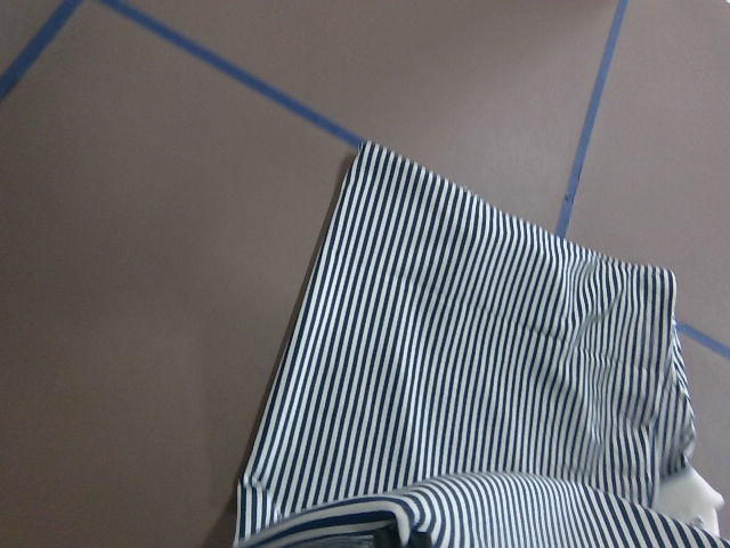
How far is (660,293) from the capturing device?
1.467 feet

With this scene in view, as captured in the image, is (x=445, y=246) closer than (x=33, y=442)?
No

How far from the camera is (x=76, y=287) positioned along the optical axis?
322mm

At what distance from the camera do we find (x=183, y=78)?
0.37m

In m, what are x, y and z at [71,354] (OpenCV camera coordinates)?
(-0.173, 0.046, 0.312)

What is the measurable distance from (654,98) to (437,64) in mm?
236

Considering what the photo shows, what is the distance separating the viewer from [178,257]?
1.129 feet

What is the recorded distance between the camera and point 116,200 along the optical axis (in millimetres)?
340

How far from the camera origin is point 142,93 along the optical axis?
0.36 meters

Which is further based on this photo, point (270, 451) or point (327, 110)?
point (327, 110)

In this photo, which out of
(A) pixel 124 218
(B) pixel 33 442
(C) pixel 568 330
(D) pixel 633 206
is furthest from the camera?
(D) pixel 633 206

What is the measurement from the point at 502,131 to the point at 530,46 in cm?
9.9

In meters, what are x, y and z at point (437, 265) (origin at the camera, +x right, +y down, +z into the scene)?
(0.053, -0.009, 0.392)

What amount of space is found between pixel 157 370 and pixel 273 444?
0.277 feet

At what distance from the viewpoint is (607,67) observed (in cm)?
50.8

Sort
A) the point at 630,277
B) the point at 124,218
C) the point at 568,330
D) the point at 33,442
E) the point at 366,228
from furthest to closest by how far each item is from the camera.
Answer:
the point at 630,277 > the point at 568,330 > the point at 366,228 > the point at 124,218 > the point at 33,442

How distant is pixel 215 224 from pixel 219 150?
2.14 inches

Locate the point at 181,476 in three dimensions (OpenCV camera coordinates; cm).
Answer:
(-10.9, 11.9, 31.5)

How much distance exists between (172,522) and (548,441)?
259 millimetres

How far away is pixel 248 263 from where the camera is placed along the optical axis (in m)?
0.36

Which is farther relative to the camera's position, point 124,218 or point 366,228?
point 366,228

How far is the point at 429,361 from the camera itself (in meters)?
0.38

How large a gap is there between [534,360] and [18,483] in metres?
0.34
